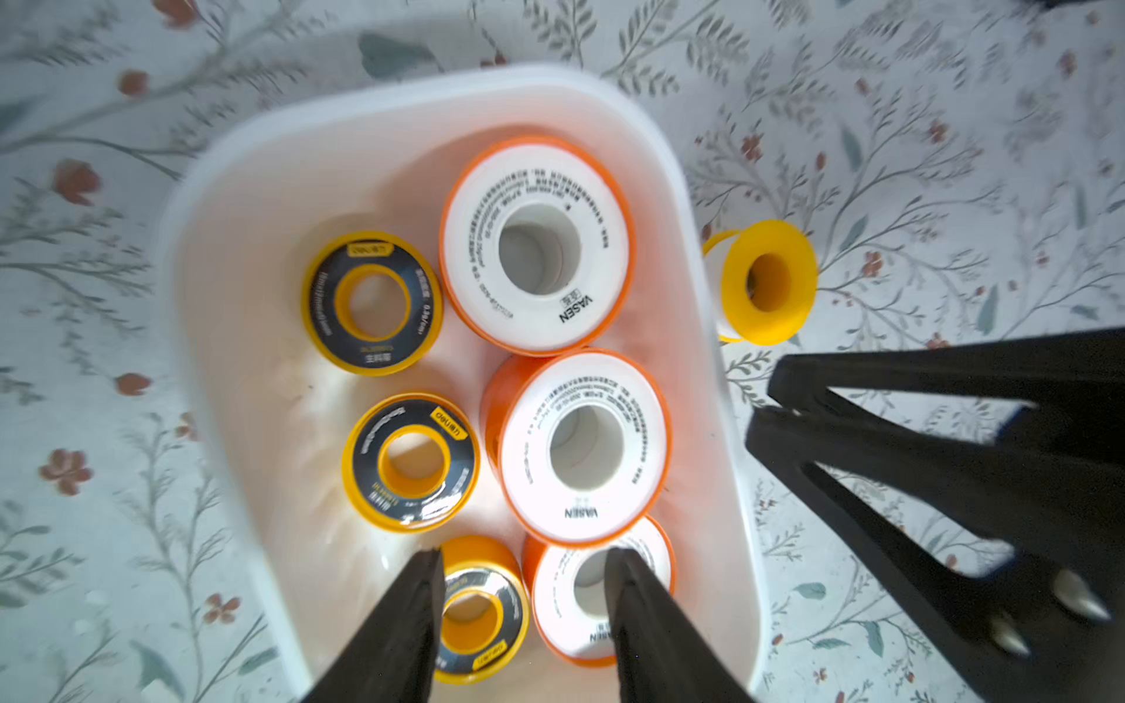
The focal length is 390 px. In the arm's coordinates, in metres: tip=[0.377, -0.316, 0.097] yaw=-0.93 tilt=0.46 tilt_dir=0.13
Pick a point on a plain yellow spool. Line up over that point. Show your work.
Plain yellow spool: pixel (771, 259)
Going straight down, the gripper lands at: (510, 501)
Error right in the picture ≈ 0.136 m
Error up in the picture ≈ 0.083 m
Picture right, in the arm's axes = (cos(yaw), sin(yaw)) = (cos(-0.93), sin(-0.93)) = (0.598, -0.802)
Picture up, in the arm's axes = (-sin(yaw), cos(yaw)) = (0.802, 0.598)
Move = error right × picture right + error up × picture up = 0.136 × (0.598, -0.802) + 0.083 × (0.802, 0.598) = (0.148, -0.059) m
Target = tip + move = (0.377, -0.316) + (0.148, -0.059) = (0.525, -0.375) m
Distance to move = √(0.148² + (-0.059)²) = 0.159 m
Already lined up (within 0.02 m)? 0.159 ≥ 0.02, so no
